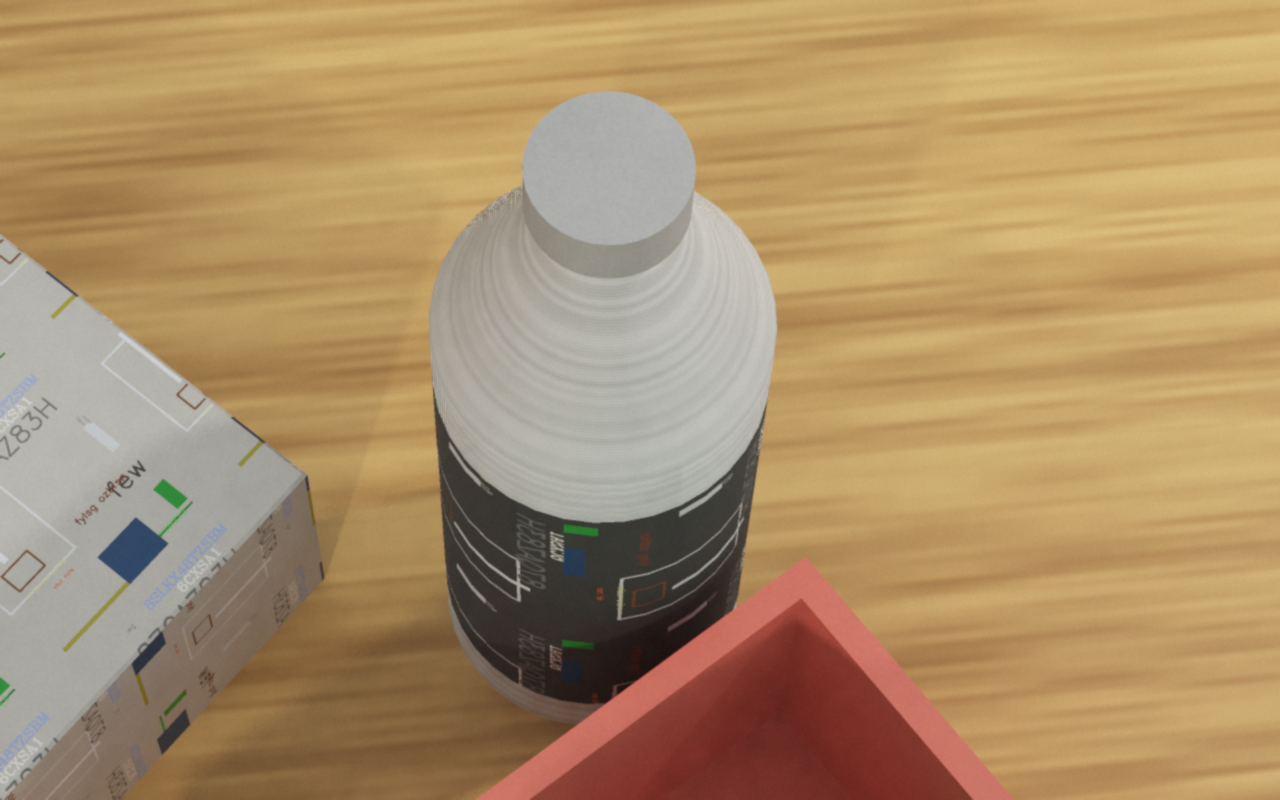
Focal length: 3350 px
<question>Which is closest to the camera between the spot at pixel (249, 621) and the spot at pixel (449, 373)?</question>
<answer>the spot at pixel (449, 373)</answer>
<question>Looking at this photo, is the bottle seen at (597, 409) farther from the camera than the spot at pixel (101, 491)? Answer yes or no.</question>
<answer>no</answer>
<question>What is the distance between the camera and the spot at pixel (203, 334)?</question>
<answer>78.6 cm</answer>
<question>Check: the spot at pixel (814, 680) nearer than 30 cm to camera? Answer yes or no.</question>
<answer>no</answer>
